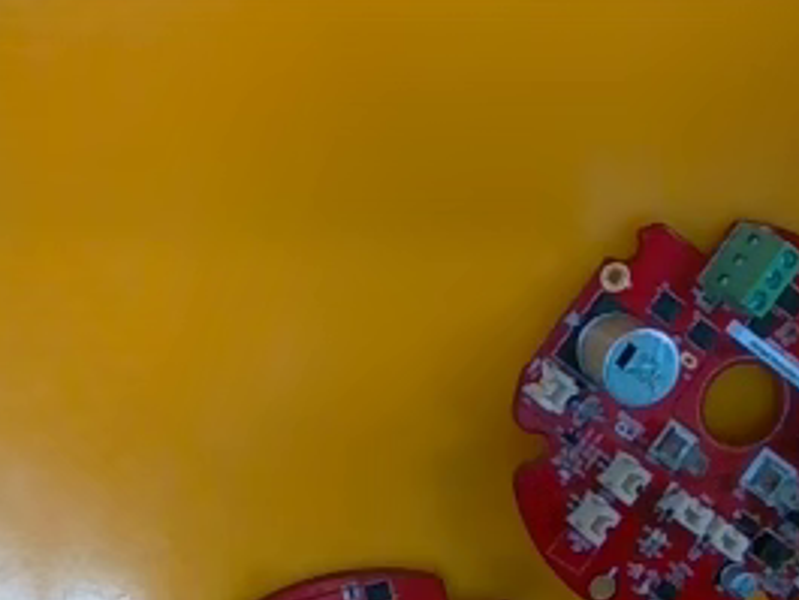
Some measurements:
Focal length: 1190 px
Query: The silver cylinder at (634,366) less wide than 1 centimetre?
Result: No
